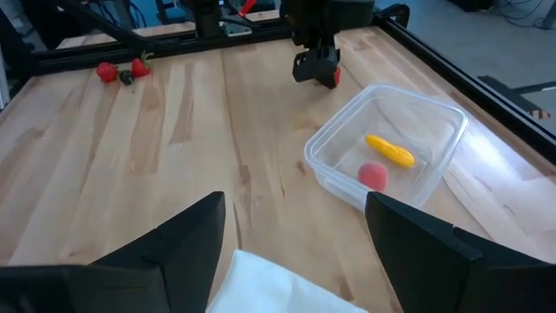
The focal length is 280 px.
the cloth at pixel column 266, row 287 left/right of gripper ... Left
EE-frame vertical error the cloth at pixel column 266, row 287 ... 0.113 m down
fingers to the cloth at pixel column 266, row 287 forward along the tool axis ... 0.068 m
